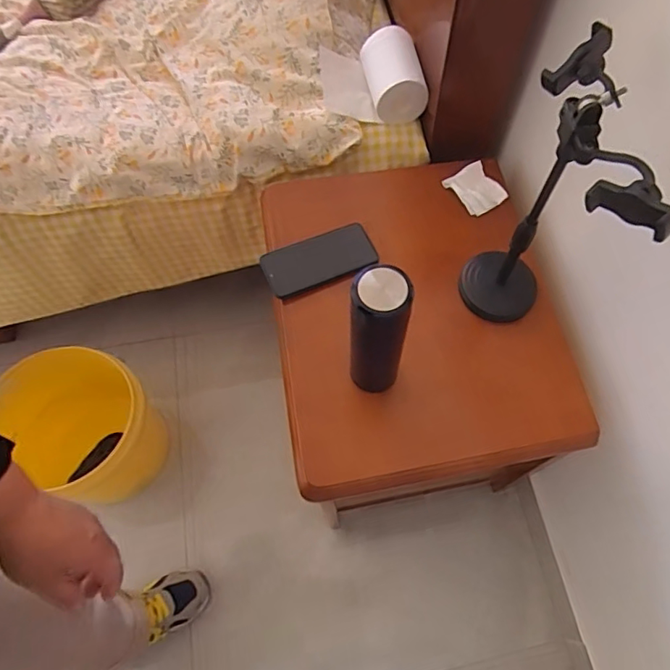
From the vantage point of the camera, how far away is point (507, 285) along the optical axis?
714 millimetres

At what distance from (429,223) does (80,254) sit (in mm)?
607

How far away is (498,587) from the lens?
1018 millimetres

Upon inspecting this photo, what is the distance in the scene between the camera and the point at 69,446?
3.827ft

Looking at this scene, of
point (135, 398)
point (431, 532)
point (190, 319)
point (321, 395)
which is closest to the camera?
point (321, 395)

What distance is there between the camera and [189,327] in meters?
1.244

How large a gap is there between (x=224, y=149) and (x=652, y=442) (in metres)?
0.953

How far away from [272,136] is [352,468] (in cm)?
51.7

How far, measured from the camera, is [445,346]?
2.368 feet

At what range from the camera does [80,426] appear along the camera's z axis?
1162 mm

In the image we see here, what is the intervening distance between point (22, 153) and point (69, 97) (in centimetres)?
12.6

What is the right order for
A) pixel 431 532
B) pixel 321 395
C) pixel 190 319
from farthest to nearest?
pixel 190 319 → pixel 431 532 → pixel 321 395

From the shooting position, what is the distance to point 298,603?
3.480ft

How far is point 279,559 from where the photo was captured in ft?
3.593

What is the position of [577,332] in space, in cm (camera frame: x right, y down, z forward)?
(47.3, -0.6, 98.6)

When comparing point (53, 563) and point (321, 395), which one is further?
point (321, 395)

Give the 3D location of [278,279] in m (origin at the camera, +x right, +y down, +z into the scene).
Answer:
(-0.077, -0.078, 0.747)

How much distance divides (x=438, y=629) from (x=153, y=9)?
124.0cm

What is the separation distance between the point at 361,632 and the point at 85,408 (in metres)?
0.720

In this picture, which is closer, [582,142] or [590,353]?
[582,142]

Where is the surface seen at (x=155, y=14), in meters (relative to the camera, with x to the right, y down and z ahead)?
(-0.305, -0.550, 0.929)

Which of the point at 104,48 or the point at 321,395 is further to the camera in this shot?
the point at 104,48

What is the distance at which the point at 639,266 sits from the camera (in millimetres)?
880
